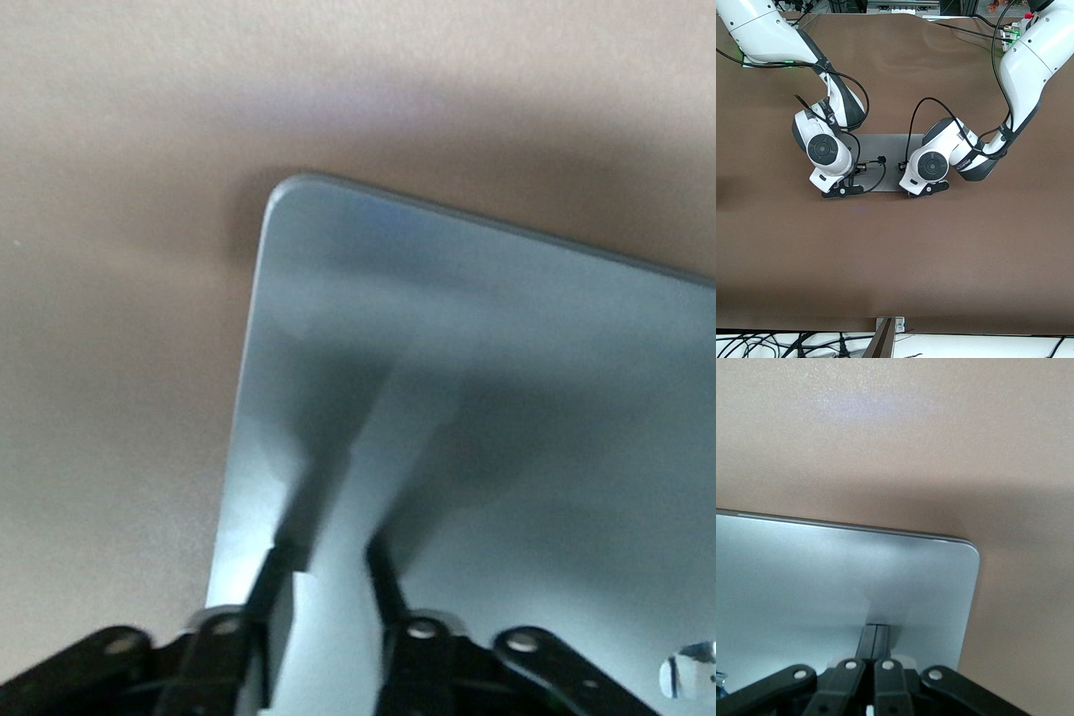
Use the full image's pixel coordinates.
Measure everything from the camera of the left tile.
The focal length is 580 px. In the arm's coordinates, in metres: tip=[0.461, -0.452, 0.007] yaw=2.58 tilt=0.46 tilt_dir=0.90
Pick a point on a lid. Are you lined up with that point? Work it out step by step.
Lid: at (557, 417)
Where the gripper would land: (333, 567)
Error right in the picture ≈ 0.057 m
Error up in the picture ≈ 0.054 m
Picture right, in the arm's axes = (cos(yaw), sin(yaw)) = (cos(2.58), sin(2.58)) = (-0.846, 0.533)
Picture up, in the arm's axes = (-sin(yaw), cos(yaw)) = (-0.533, -0.846)
Move = error right * picture right + error up * picture up = 0.057 * (-0.846, 0.533) + 0.054 * (-0.533, -0.846) = (-0.077, -0.015) m
New position = tip + move = (0.461, -0.452) + (-0.077, -0.015) = (0.384, -0.467) m
Length of the move = sqrt((-0.077)^2 + (-0.015)^2) = 0.078 m
Lined up (within 0.02 m)? 0.078 >= 0.02, so no
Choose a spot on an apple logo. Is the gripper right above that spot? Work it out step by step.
Apple logo: at (714, 667)
Where the gripper would land: (333, 567)
Error right in the picture ≈ 0.120 m
Error up in the picture ≈ -0.041 m
Picture right, in the arm's axes = (cos(yaw), sin(yaw)) = (cos(2.58), sin(2.58)) = (-0.846, 0.533)
Picture up, in the arm's axes = (-sin(yaw), cos(yaw)) = (-0.533, -0.846)
Move = error right * picture right + error up * picture up = 0.120 * (-0.846, 0.533) + (-0.041) * (-0.533, -0.846) = (-0.080, 0.099) m
New position = tip + move = (0.461, -0.452) + (-0.080, 0.099) = (0.381, -0.353) m
Length of the move = sqrt((-0.080)^2 + 0.099^2) = 0.127 m
Lined up (within 0.02 m)? 0.127 >= 0.02, so no
